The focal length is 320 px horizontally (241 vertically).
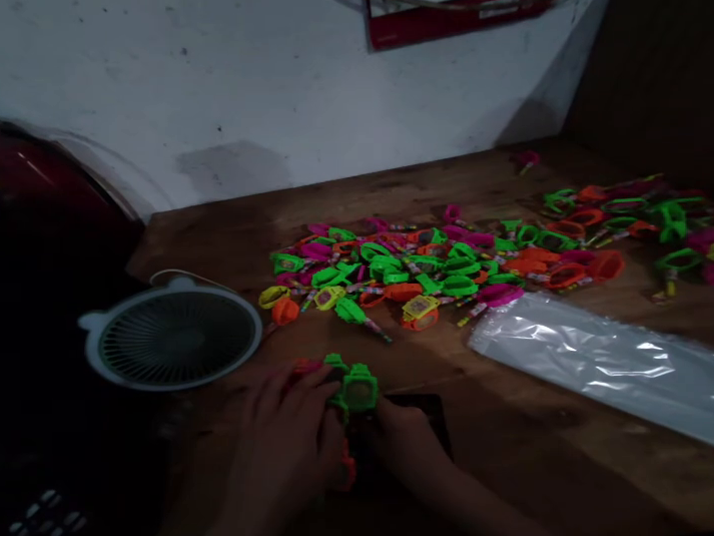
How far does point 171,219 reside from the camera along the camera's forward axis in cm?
85.2

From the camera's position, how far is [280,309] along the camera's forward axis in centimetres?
47.6

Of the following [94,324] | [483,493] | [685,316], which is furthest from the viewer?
[685,316]

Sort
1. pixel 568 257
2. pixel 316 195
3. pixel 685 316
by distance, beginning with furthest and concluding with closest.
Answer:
pixel 316 195 > pixel 568 257 > pixel 685 316

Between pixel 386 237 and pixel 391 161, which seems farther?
pixel 391 161

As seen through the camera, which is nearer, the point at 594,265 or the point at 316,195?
the point at 594,265

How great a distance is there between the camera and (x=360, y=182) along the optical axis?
85.4 centimetres

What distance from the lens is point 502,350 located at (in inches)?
15.82

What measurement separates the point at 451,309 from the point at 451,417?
0.625ft

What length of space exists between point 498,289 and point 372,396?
280mm

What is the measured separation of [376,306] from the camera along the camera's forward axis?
0.497 meters

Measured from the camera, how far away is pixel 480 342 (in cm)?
41.5

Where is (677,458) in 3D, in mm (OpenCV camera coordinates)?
(306, 241, 292)

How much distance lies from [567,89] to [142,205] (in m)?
1.109

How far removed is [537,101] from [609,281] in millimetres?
636

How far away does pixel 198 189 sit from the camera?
829mm

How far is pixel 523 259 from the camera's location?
1.602ft

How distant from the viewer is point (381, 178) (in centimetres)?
85.7

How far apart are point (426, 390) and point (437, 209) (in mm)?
484

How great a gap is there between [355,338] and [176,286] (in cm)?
25.2

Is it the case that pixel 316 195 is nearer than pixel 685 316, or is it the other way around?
pixel 685 316

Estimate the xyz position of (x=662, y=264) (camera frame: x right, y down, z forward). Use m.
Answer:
(0.440, -0.005, 0.465)

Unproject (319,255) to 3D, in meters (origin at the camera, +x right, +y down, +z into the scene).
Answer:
(-0.068, -0.028, 0.578)
